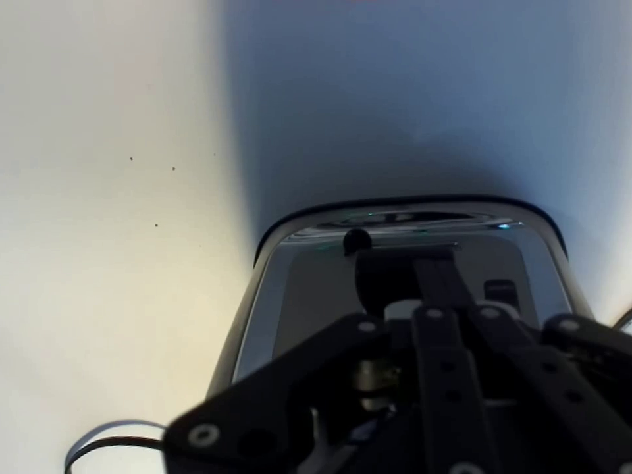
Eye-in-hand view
the spot at pixel (403, 157) distance to camera (centimeters): 26
lens-to-buttons seen at (501, 290) distance (centimeters): 18
the spot at pixel (351, 29) range from camera (centimeters): 24
less depth (the spot at pixel (559, 368) vs the spot at pixel (243, 155)): spot at pixel (559, 368)
farther object (the spot at pixel (323, 115) | the spot at pixel (14, 155)): spot at pixel (14, 155)
